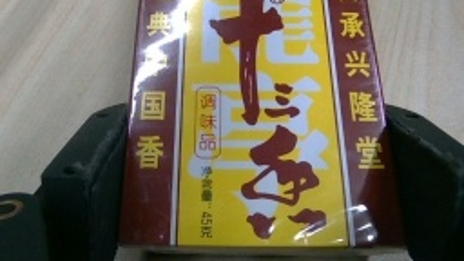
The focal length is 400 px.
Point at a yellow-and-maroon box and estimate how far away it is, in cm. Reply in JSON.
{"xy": [261, 173], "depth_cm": 7.5}
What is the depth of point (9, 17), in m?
0.127
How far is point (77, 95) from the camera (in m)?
0.116
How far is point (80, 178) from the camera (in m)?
0.061
